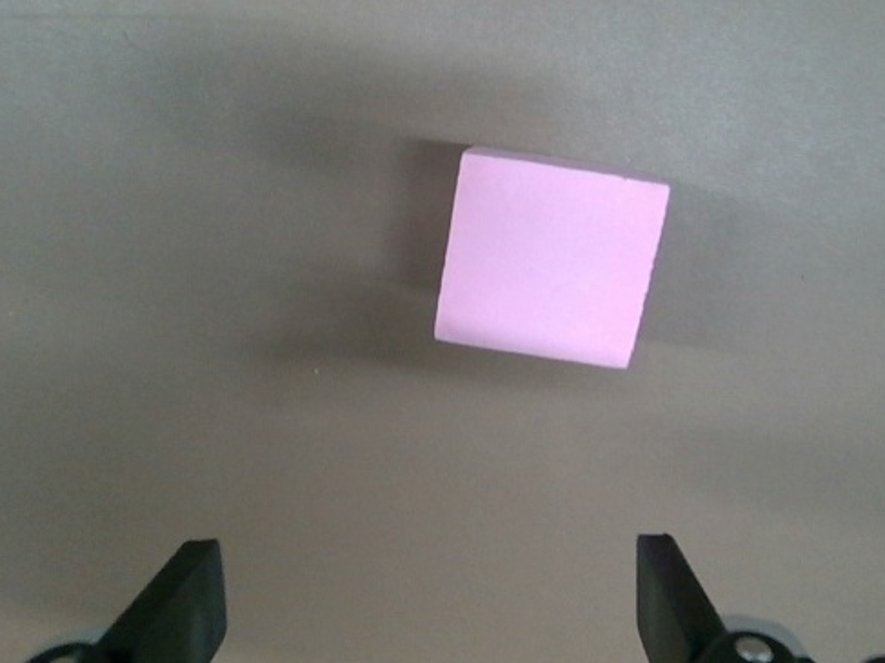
What horizontal-and-vertical displacement aligns the gripper with the pink block? No need to be exact. right 0.03 metres; up 0.07 metres
Determine the axial distance between the fingertips and the pink block. No need to be exact. 0.06 metres
